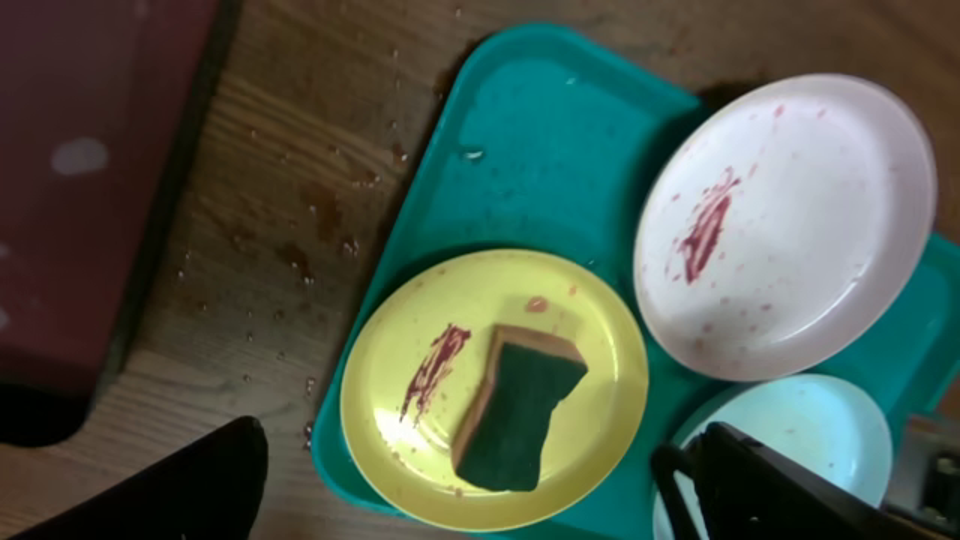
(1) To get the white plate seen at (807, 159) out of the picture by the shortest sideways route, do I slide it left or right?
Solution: right
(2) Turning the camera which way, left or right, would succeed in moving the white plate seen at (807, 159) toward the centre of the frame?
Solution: right
